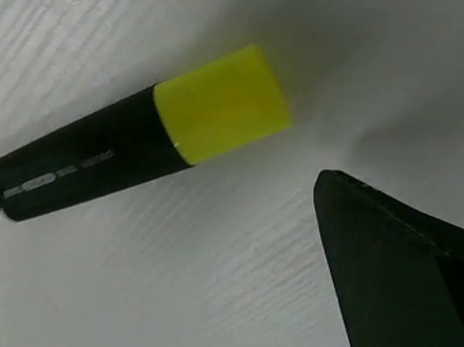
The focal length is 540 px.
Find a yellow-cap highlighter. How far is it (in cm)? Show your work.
Pixel: (182, 122)
Edge pixels: (121, 99), (153, 178)
Apparent size = sqrt((153 - 121)^2 + (178 - 99)^2) = 85 px
Physical size: about 2.6 cm
Depth = focal length * physical size / apparent size = 540 * 2.6 / 85 = 16.5 cm
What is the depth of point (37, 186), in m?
0.18
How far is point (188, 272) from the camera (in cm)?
18.9
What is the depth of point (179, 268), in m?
0.19
